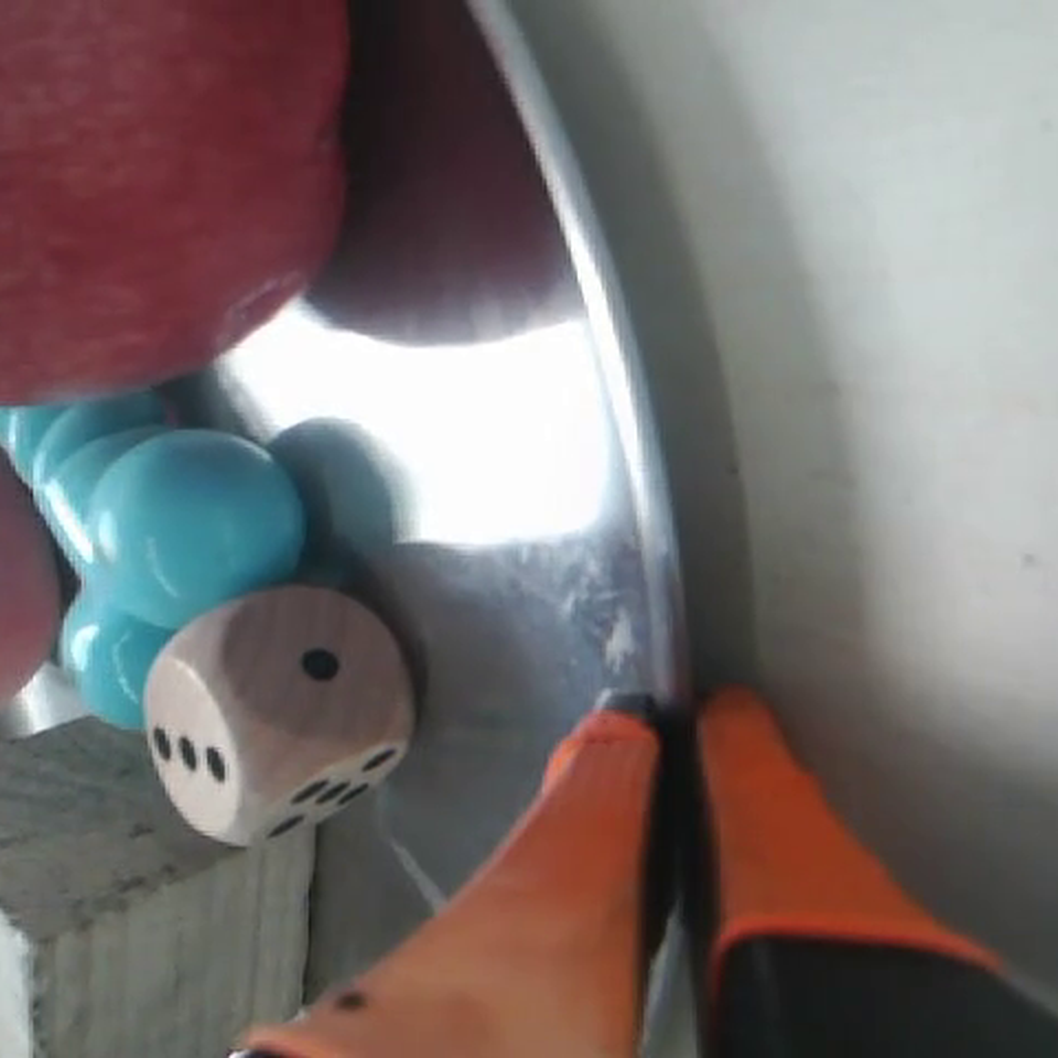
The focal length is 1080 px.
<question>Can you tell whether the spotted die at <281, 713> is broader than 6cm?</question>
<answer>No.</answer>
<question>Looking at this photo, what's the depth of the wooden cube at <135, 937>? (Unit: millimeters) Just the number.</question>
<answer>157</answer>
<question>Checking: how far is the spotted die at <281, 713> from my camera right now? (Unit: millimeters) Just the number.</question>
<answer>145</answer>
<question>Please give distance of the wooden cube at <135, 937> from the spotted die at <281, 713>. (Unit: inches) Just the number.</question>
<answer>1.8</answer>
